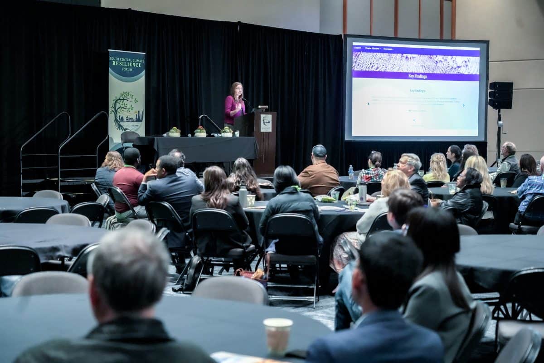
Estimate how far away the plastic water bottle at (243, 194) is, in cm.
636.7
